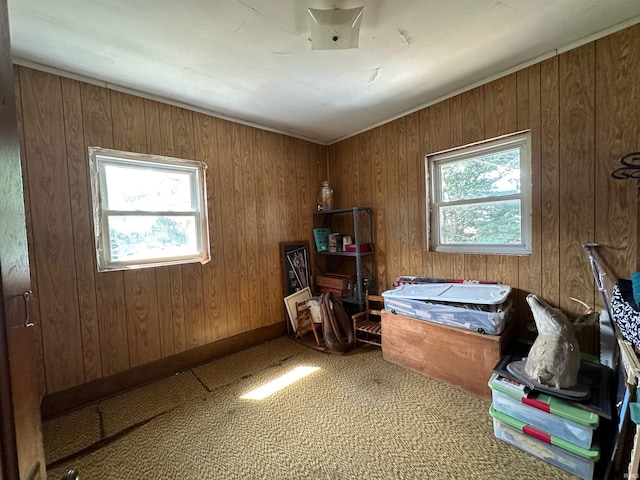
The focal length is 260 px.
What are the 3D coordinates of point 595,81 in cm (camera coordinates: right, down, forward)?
(169, -97, 158)

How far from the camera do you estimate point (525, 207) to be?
1911mm

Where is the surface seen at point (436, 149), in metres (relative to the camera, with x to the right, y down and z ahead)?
(1.05, -0.81, 2.31)

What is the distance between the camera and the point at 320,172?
324 cm

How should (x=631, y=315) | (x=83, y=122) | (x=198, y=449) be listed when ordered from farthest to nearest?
(x=83, y=122)
(x=198, y=449)
(x=631, y=315)

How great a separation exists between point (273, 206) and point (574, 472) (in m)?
2.76

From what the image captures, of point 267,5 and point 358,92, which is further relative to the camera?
point 358,92

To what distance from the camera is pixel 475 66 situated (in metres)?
1.83

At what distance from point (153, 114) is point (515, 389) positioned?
10.1 feet

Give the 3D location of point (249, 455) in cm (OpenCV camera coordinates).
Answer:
(-38, 115, 137)

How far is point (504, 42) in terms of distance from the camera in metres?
1.59

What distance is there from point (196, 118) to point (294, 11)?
1.36 metres

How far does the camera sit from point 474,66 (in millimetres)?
1826

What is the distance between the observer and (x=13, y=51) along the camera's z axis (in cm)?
152

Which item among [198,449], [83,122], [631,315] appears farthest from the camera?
[83,122]

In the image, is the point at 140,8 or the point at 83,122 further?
the point at 83,122

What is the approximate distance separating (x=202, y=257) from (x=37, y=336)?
112cm

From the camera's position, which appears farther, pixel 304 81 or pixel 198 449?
pixel 304 81

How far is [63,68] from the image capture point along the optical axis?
5.55 feet

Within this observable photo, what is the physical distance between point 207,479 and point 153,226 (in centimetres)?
177

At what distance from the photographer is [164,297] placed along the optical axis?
2.13 m

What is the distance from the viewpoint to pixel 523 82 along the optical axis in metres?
1.83

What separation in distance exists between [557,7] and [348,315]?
270 centimetres
